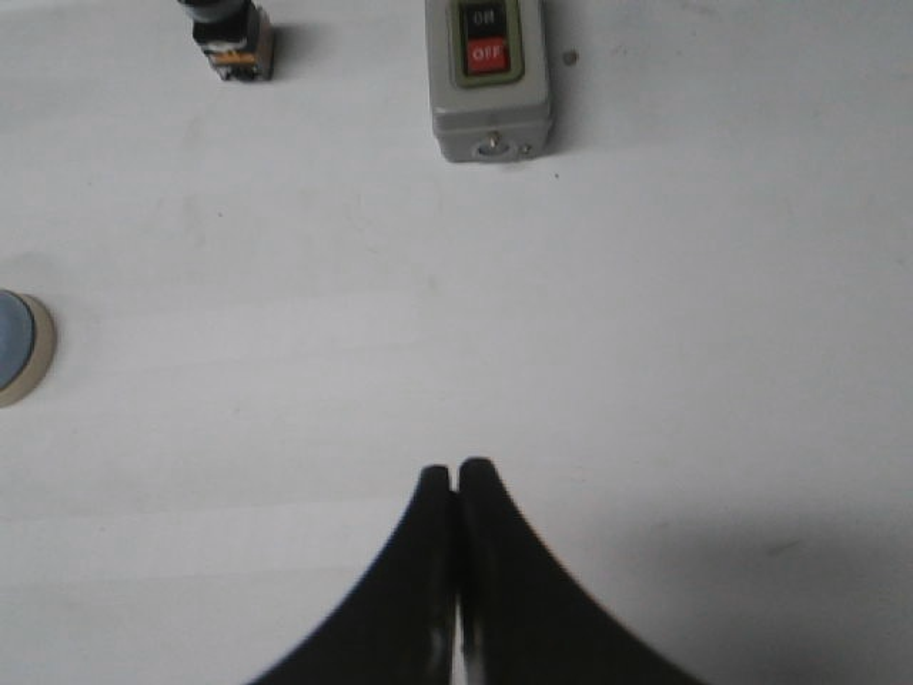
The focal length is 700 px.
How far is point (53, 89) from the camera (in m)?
0.413
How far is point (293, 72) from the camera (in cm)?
40.2
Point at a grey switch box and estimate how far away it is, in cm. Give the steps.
Pixel: (487, 43)
Edge pixels: (429, 83), (547, 76)
Size in the image = √((547 - 429)² + (83 - 76)²) = 118 px
Physical size ≈ 5.6 cm
Depth = focal length · physical size / size in the image = 700 · 5.6 / 118 = 33.2 cm
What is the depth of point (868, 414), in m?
0.317
